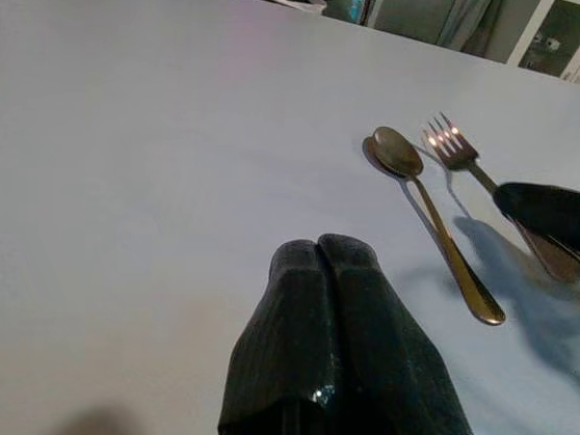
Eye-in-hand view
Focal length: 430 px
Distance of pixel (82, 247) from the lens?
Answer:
approx. 17.2cm
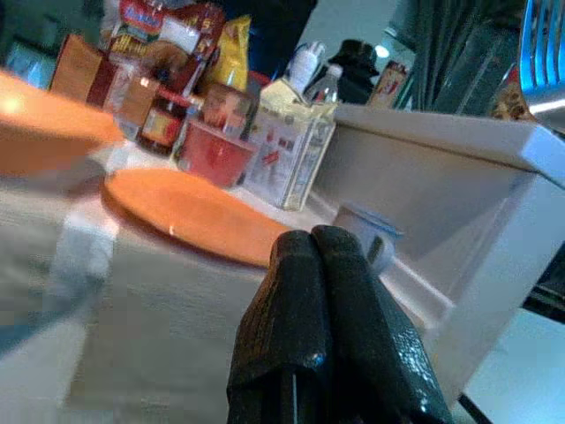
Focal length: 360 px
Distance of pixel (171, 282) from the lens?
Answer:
approx. 26.4cm
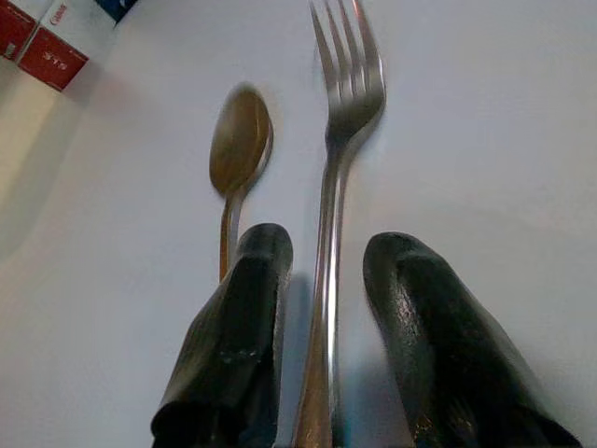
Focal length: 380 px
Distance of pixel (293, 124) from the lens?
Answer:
approx. 16.4cm
